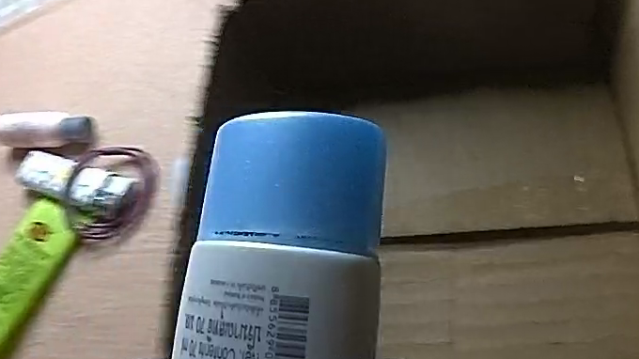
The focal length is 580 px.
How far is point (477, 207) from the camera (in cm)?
21.5
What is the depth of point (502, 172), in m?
0.22
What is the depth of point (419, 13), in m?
0.22
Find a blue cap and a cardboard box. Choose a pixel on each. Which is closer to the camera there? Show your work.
Blue cap: at (292, 176), depth ≈ 11.4 cm
Cardboard box: at (569, 295), depth ≈ 18.9 cm
Comparison: 11.4 < 18.9
Closer to the camera: blue cap
